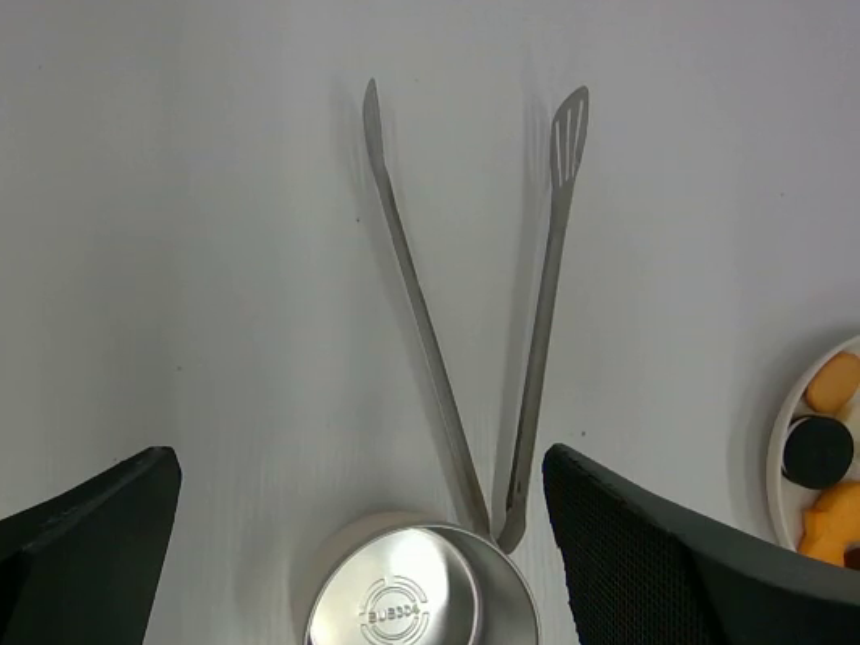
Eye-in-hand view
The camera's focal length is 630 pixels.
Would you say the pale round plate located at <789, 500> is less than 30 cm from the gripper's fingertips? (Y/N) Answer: N
